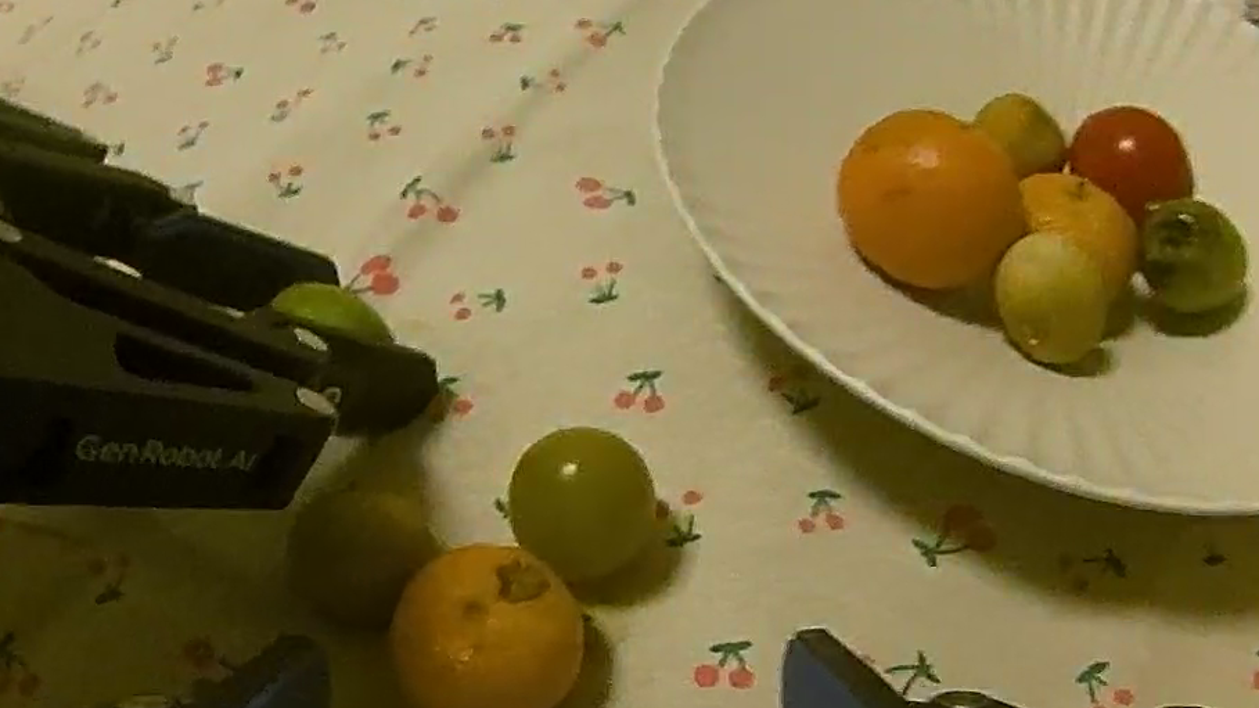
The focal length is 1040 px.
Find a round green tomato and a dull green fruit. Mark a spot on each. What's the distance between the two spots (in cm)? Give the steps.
Round green tomato: at (585, 503), depth ≈ 18.4 cm
Dull green fruit: at (360, 549), depth ≈ 18.6 cm
Difference in the image plane ≈ 4.2 cm
Depth difference = 18.6 − 18.4 = 0.2 cm
Distance = √(difference in the image plane² + depth difference²) = √(4.2² + 0.2²) = 4.2 cm
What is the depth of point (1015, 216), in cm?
20.5
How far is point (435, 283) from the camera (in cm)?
25.2
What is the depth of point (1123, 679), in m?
0.17
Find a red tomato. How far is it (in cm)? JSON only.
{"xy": [1132, 157], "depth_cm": 22.2}
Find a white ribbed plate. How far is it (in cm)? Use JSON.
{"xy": [1254, 403], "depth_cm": 18.9}
